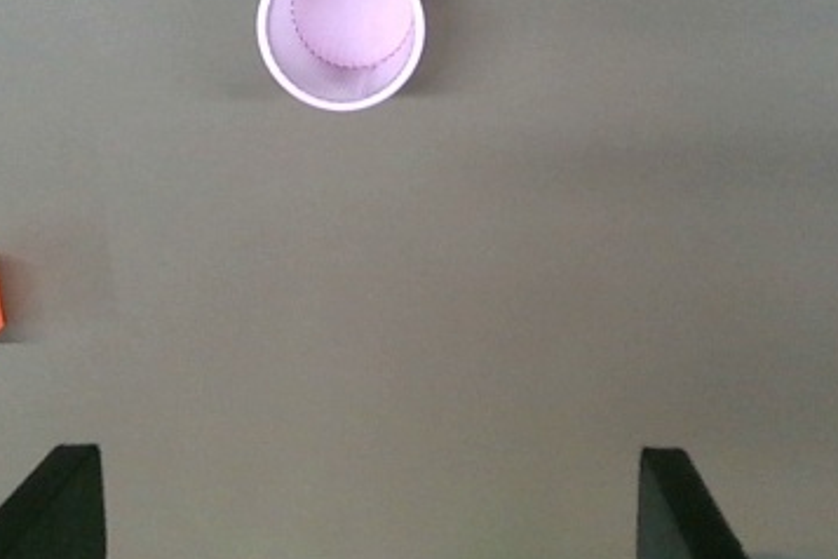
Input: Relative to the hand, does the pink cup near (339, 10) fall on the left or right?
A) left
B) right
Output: A
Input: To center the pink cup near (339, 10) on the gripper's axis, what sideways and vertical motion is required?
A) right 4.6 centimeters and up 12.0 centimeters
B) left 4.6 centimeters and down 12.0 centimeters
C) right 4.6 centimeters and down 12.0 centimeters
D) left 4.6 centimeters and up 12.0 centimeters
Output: D
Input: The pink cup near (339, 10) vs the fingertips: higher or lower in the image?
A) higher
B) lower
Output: A
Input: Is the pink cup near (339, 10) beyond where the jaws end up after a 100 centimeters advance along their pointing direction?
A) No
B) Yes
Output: A
